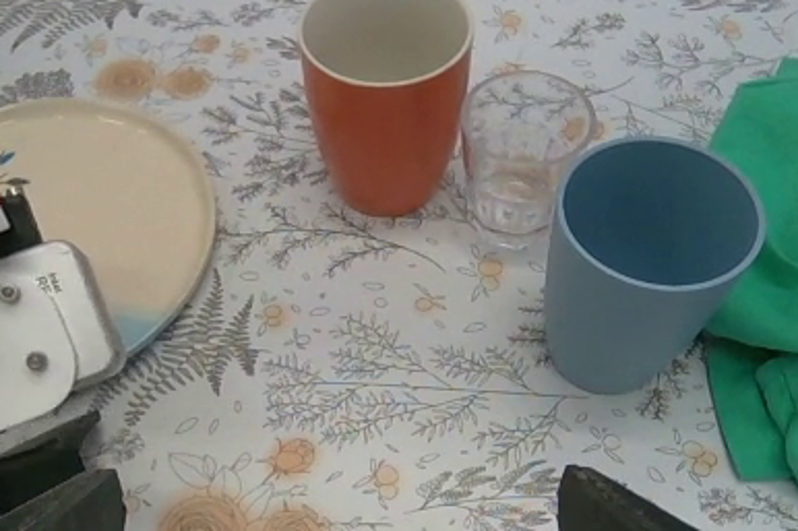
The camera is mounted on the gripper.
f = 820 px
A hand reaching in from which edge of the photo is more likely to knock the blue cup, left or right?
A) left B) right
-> B
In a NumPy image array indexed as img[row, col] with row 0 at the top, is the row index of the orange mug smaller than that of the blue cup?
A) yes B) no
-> A
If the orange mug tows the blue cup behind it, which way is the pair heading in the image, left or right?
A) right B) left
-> B
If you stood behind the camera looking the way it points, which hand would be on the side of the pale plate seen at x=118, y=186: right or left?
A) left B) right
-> A
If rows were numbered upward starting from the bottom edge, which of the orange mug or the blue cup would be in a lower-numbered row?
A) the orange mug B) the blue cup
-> B
